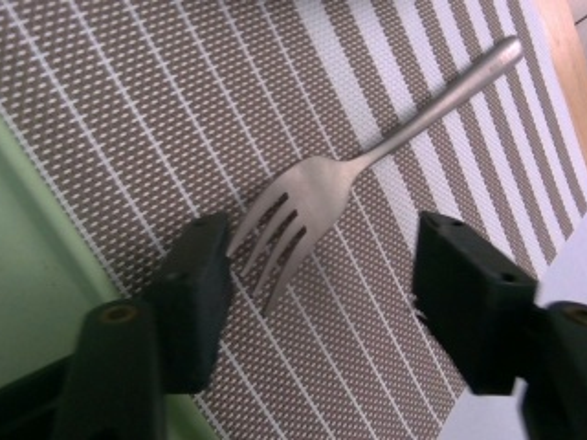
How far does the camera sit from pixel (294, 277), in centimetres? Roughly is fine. 12 centimetres
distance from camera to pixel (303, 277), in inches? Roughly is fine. 5 inches
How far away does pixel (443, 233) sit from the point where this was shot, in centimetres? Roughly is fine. 9 centimetres
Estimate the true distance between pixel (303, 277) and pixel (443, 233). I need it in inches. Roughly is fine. 2 inches
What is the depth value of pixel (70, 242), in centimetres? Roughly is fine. 8 centimetres
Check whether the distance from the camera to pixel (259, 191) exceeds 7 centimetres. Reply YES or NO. YES
